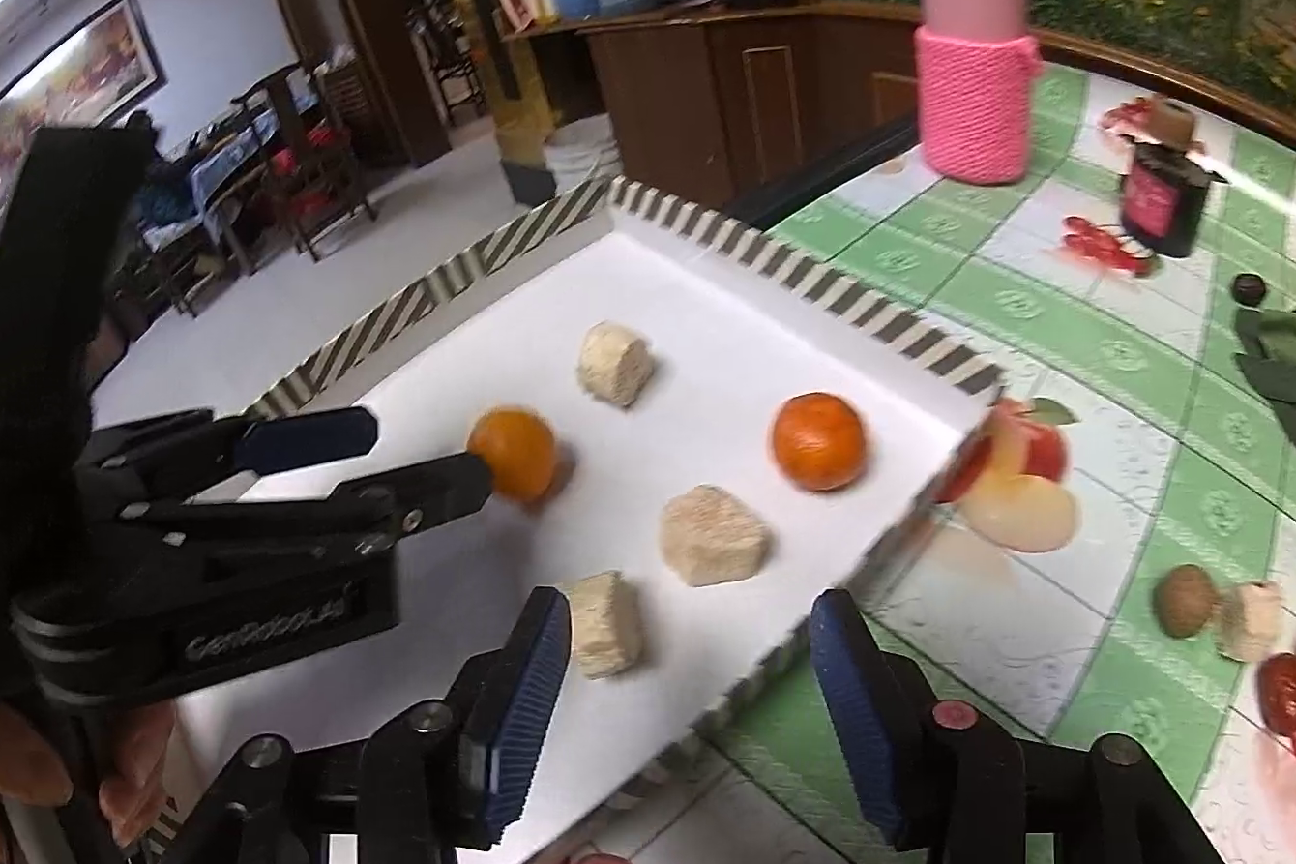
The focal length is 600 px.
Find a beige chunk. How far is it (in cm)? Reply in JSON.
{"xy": [711, 535], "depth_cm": 17.4}
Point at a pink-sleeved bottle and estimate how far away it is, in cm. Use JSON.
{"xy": [980, 59], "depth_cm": 26.3}
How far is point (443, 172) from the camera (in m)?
2.851
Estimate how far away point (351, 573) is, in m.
0.101
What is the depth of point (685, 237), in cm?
26.9
